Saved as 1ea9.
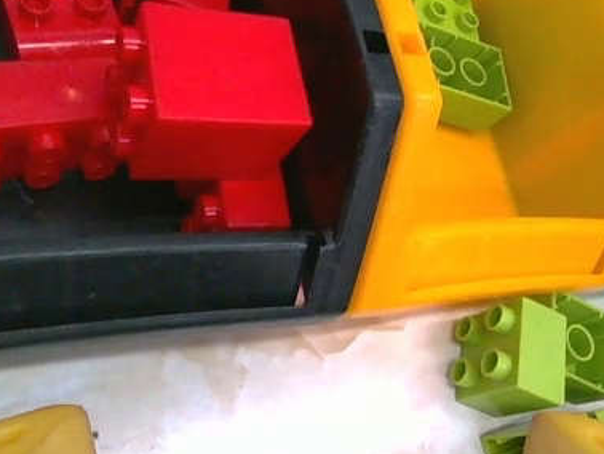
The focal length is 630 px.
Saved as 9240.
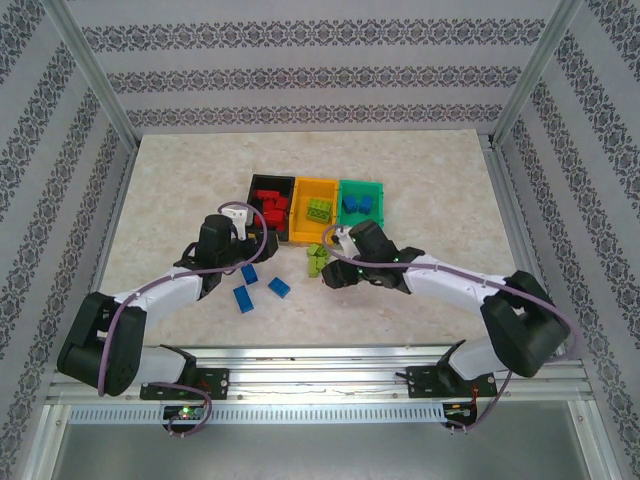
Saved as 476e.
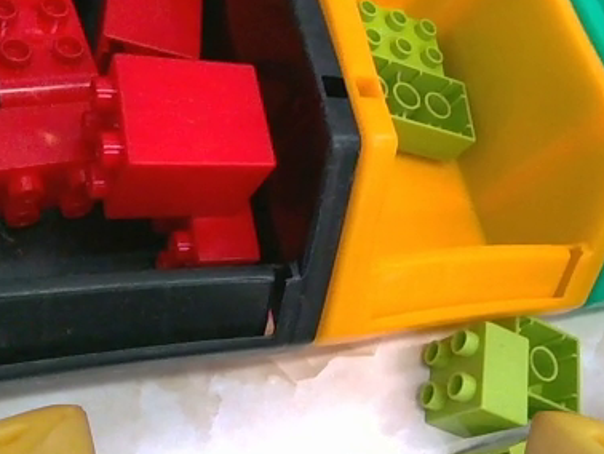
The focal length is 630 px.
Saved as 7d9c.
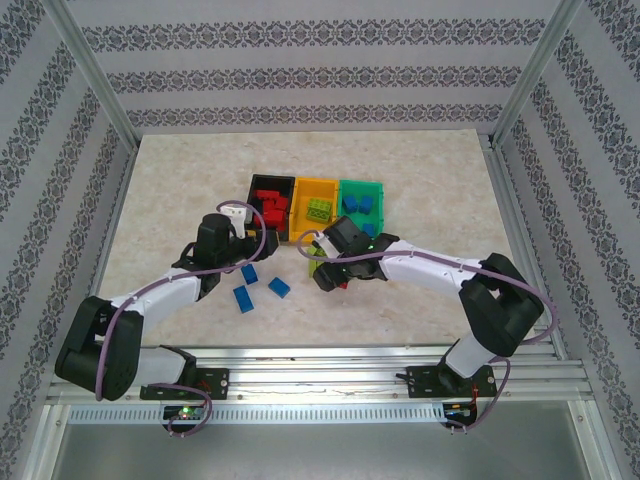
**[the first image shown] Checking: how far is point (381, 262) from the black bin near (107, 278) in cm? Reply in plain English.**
7.1 centimetres

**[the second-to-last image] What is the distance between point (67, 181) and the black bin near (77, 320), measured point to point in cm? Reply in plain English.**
Close to 4.5 centimetres.

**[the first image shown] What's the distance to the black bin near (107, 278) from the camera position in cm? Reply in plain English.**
It's about 14.3 centimetres away.

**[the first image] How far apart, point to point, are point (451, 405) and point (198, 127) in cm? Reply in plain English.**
About 13.6 centimetres, straight-line.

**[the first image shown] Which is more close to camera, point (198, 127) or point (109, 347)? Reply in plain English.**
Point (198, 127) is nearer.

